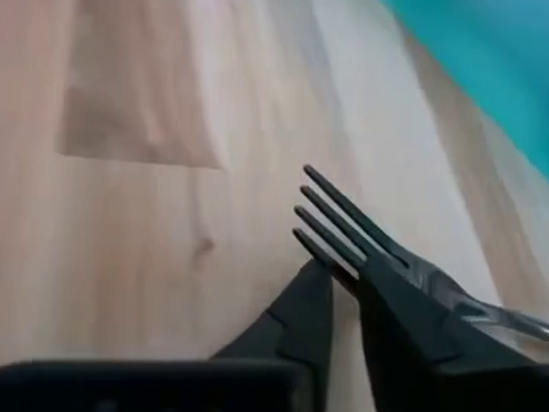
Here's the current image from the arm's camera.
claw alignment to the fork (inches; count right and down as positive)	[0.3, -0.3]
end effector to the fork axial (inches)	0.2
